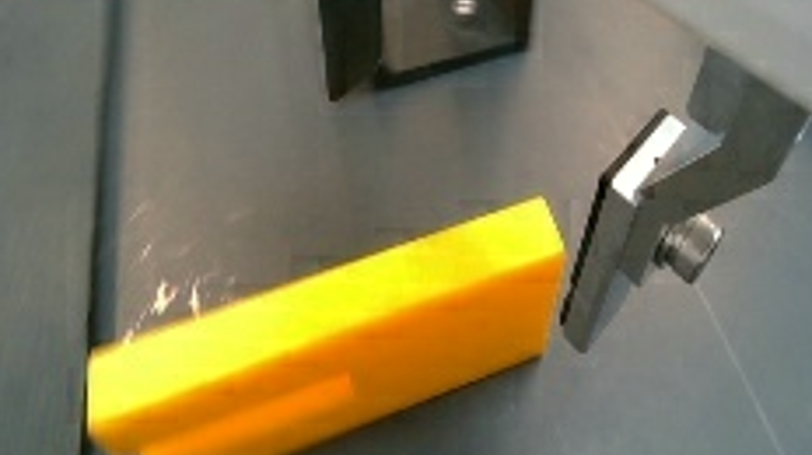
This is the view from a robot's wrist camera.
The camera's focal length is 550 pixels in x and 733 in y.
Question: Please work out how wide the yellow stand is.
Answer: ~50 millimeters

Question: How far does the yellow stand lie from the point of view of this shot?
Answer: ~166 millimeters

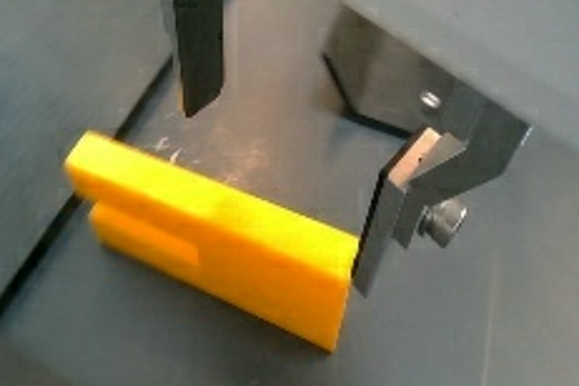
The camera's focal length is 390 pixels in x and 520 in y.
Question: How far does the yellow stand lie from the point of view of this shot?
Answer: ~174 millimeters

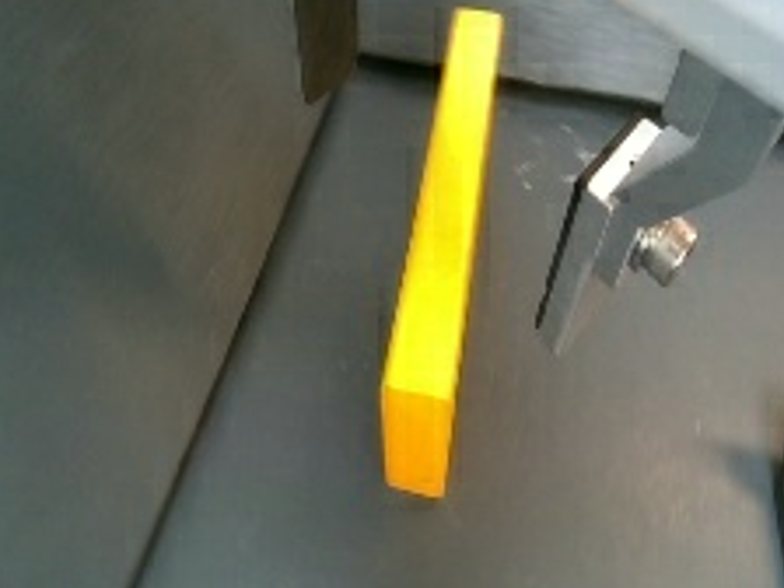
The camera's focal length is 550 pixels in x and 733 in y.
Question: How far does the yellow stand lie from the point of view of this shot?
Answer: ~154 millimeters

